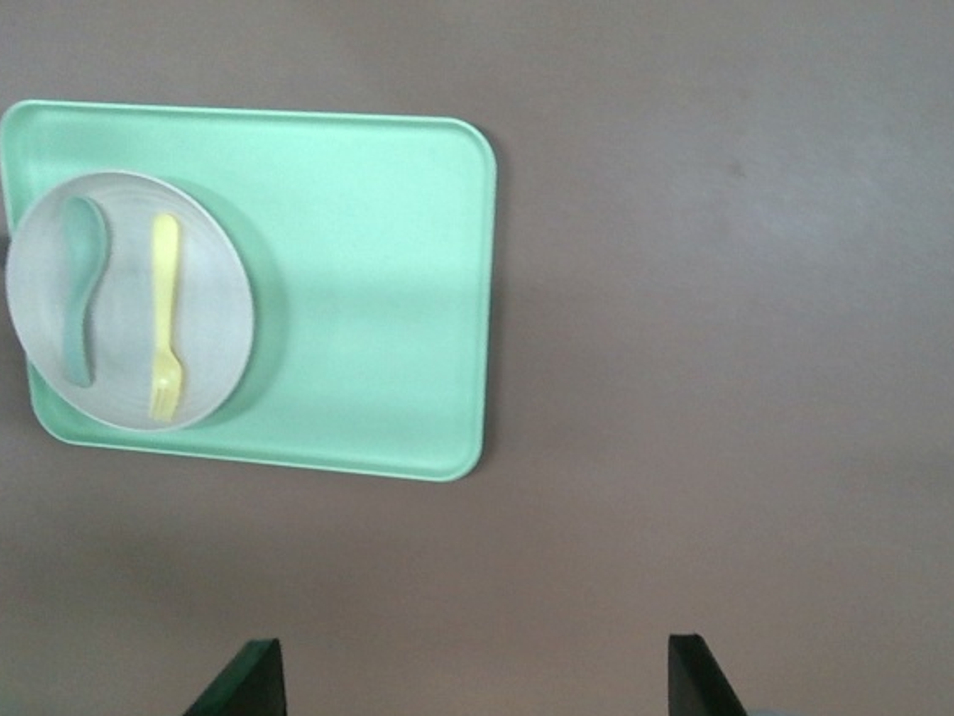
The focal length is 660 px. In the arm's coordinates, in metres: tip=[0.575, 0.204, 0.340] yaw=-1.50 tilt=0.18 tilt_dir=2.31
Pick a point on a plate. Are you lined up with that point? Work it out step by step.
Plate: at (212, 305)
Going straight down, the gripper lands at: (565, 385)
Offset right in the picture ≈ -0.275 m
Offset up in the picture ≈ 0.061 m
Picture right, in the arm's axes = (cos(yaw), sin(yaw)) = (cos(-1.50), sin(-1.50)) = (0.071, -0.997)
Picture up, in the arm's axes = (-sin(yaw), cos(yaw)) = (0.997, 0.071)
Move = offset right · picture right + offset up · picture up = -0.275 · (0.071, -0.997) + 0.061 · (0.997, 0.071) = (0.041, 0.279) m
New position = tip + move = (0.575, 0.204) + (0.041, 0.279) = (0.616, 0.483) m
Distance to move = √(0.041² + 0.279²) = 0.282 m
Lined up (within 0.02 m)? 0.282 ≥ 0.02, so no
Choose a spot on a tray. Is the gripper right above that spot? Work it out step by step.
Tray: at (381, 305)
Going straight down, the gripper lands at: (565, 385)
Offset right in the picture ≈ -0.139 m
Offset up in the picture ≈ 0.060 m
Picture right, in the arm's axes = (cos(yaw), sin(yaw)) = (cos(-1.50), sin(-1.50)) = (0.071, -0.997)
Picture up, in the arm's axes = (-sin(yaw), cos(yaw)) = (0.997, 0.071)
Move = offset right · picture right + offset up · picture up = -0.139 · (0.071, -0.997) + 0.060 · (0.997, 0.071) = (0.050, 0.143) m
New position = tip + move = (0.575, 0.204) + (0.050, 0.143) = (0.625, 0.347) m
Distance to move = √(0.050² + 0.143²) = 0.151 m
Lined up (within 0.02 m)? 0.151 ≥ 0.02, so no
